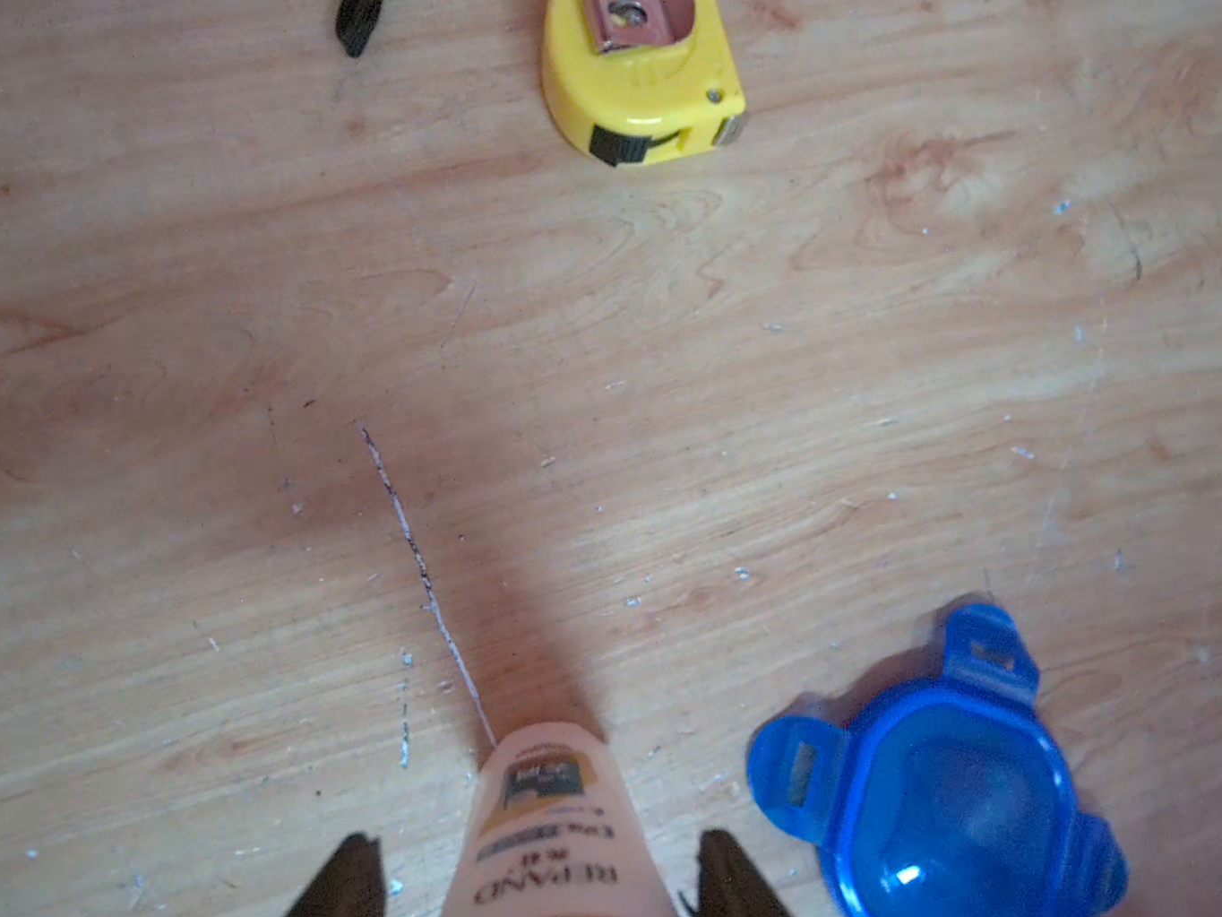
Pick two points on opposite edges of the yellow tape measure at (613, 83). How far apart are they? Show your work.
Physical size ≈ 6.1 cm
Endpoints: (540, 83), (740, 83)
Size in the image = 740 - 540 = 200 px
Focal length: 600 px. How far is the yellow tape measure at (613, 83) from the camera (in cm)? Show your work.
Depth = focal length * physical size / size in the image = 600 * 6.1 / 200 = 18.3 cm
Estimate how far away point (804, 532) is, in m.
0.197
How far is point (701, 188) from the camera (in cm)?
20.2
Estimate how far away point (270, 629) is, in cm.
17.8
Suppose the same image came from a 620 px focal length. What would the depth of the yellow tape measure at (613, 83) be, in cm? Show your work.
Depth = focal length * physical size / size in the image = 620 * 6.1 / 200 = 18.9 cm
